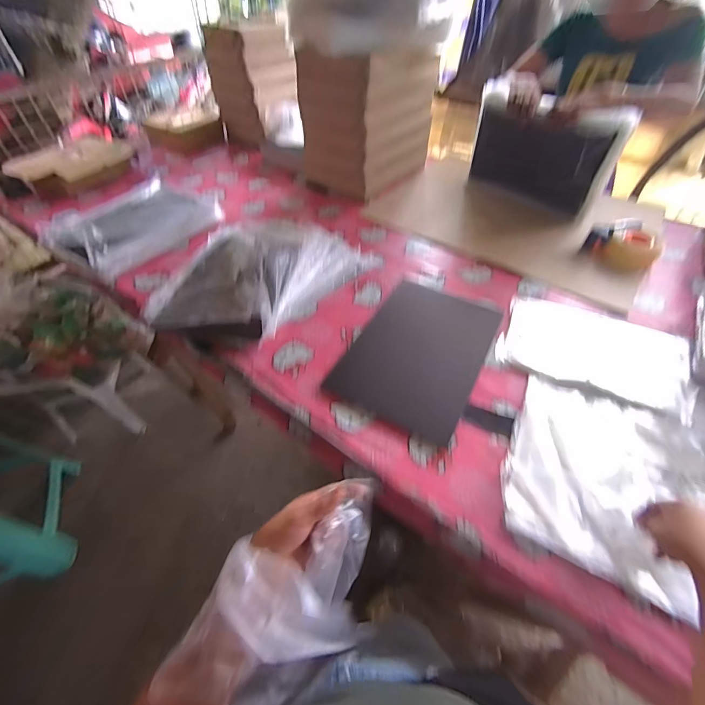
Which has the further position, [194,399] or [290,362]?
[194,399]

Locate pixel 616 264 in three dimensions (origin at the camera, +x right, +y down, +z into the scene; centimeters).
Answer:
(69.5, -23.1, 91.9)

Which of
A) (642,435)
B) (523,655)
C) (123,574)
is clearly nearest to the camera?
(642,435)

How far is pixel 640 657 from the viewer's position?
40.4cm

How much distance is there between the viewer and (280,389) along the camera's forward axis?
0.664 metres

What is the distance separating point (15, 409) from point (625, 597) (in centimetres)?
181.0

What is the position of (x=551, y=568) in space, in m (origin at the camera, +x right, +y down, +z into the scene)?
(0.268, 0.290, 0.469)

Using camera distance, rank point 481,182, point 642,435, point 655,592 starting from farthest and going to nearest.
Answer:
point 481,182 → point 642,435 → point 655,592

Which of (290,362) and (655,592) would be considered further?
(290,362)

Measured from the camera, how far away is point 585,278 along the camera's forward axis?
875mm

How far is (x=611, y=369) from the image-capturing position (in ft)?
2.284

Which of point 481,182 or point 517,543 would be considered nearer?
point 517,543

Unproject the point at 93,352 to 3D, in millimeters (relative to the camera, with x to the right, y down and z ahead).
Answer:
(-967, 1, 1303)

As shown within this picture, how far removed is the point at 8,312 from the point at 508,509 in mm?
1571

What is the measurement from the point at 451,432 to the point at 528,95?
3.242 ft

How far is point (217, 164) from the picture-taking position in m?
1.313

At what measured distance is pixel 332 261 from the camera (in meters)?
0.888

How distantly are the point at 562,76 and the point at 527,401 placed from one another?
1244 millimetres

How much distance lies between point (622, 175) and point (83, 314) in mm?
2228

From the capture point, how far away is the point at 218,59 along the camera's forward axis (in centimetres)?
125.3

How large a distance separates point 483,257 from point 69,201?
4.445 feet

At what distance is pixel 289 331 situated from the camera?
0.743 metres

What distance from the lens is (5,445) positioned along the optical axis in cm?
135.0
